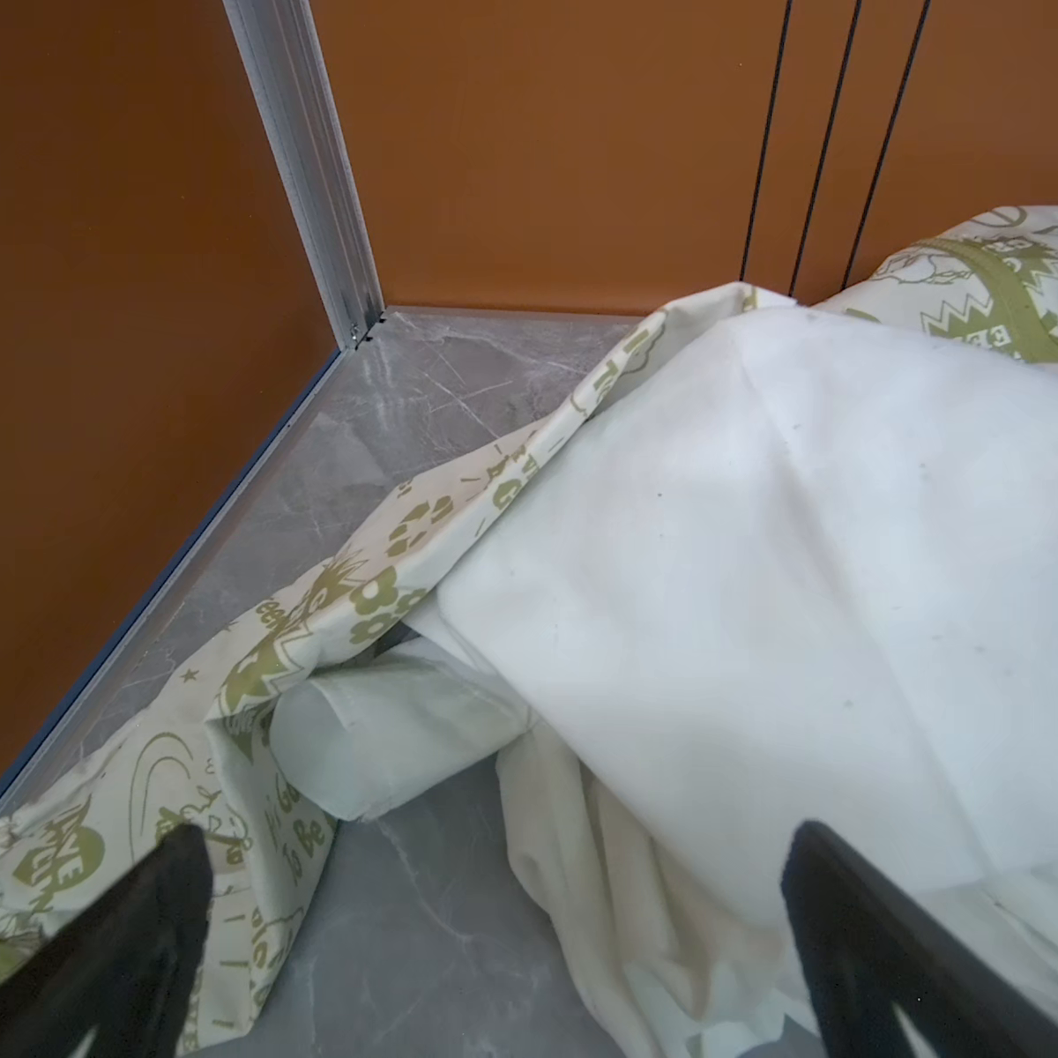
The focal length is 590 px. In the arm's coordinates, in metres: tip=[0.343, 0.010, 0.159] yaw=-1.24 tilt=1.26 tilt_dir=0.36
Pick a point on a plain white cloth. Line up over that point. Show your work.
Plain white cloth: at (868, 549)
Where the gripper would land: (540, 1015)
Offset right in the image ≈ 0.085 m
Offset up in the image ≈ 0.061 m
Image right, in the arm's axes = (cos(yaw), sin(yaw)) = (cos(-1.24), sin(-1.24)) = (0.325, -0.946)
Image up, in the arm's axes = (-sin(yaw), cos(yaw)) = (0.946, 0.325)
Move = offset right · image right + offset up · image up = 0.085 · (0.325, -0.946) + 0.061 · (0.946, 0.325) = (0.085, -0.061) m
New position = tip + move = (0.343, 0.010) + (0.085, -0.061) = (0.428, -0.051) m
Length of the move = √(0.085² + (-0.061)²) = 0.105 m
Lined up before the move (within 0.02 m)? 0.105 ≥ 0.02, so no
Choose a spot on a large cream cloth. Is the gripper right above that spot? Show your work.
Large cream cloth: at (318, 631)
Where the gripper would land: (540, 1015)
Offset right in the image ≈ -0.058 m
Offset up in the image ≈ 0.076 m
Image right, in the arm's axes = (cos(yaw), sin(yaw)) = (cos(-1.24), sin(-1.24)) = (0.325, -0.946)
Image up, in the arm's axes = (-sin(yaw), cos(yaw)) = (0.946, 0.325)
Move = offset right · image right + offset up · image up = -0.058 · (0.325, -0.946) + 0.076 · (0.946, 0.325) = (0.053, 0.080) m
New position = tip + move = (0.343, 0.010) + (0.053, 0.080) = (0.396, 0.090) m
Length of the move = √(0.053² + 0.080²) = 0.096 m
Lined up (within 0.02 m)? 0.096 ≥ 0.02, so no
